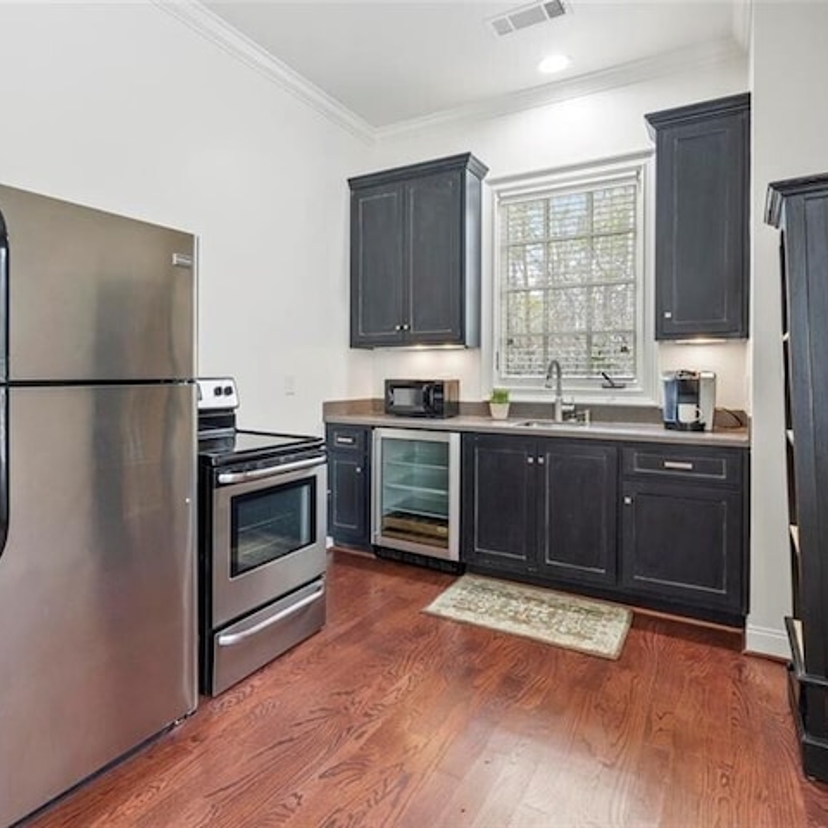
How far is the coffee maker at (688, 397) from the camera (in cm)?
325.0
